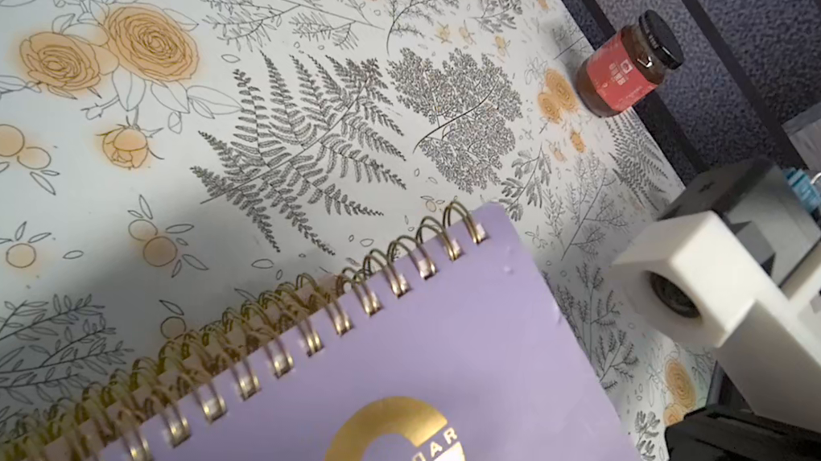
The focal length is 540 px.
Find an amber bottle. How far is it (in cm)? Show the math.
Location: (629, 64)
Edges: (607, 41), (650, 91)
Size in pixels = √((650 - 607)² + (91 - 41)²) = 66 px
True size ≈ 5.9 cm
Distance = focal length × true size / size in pixels = 540 × 5.9 / 66 = 48.3 cm
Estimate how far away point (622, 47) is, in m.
0.497
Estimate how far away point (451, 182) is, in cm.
35.0
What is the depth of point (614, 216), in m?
0.479
